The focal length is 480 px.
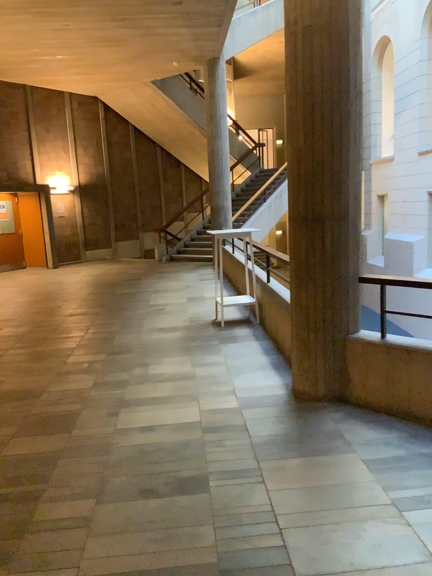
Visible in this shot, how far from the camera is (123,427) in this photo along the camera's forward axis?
3330mm

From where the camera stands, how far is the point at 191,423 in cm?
336

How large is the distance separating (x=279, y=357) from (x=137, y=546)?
2.69 m

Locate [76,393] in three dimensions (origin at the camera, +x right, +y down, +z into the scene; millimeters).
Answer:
(-1150, 930, 3979)

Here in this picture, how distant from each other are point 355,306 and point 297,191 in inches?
38.2

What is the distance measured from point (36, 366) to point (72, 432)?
1.59 m

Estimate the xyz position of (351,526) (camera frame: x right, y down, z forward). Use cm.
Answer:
(63, 114, 223)

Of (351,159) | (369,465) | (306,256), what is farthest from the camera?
(306,256)

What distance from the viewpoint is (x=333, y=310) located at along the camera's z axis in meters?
3.50

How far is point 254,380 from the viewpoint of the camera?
4121 mm

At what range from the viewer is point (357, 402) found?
3.52 meters

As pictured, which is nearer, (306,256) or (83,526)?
(83,526)

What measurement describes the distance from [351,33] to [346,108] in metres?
0.47

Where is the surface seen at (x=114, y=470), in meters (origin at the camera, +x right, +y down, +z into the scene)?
(-0.58, 1.10, 2.79)

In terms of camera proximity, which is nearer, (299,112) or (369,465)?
(369,465)

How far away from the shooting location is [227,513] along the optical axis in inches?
92.8

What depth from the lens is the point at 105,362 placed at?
4.72 meters

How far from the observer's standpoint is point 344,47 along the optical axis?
10.4ft

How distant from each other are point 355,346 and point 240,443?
1.14 metres

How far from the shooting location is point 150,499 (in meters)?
2.49

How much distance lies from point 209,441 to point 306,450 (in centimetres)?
62

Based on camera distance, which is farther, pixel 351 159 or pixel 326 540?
pixel 351 159

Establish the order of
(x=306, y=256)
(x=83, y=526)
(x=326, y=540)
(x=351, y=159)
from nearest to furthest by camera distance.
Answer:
1. (x=326, y=540)
2. (x=83, y=526)
3. (x=351, y=159)
4. (x=306, y=256)
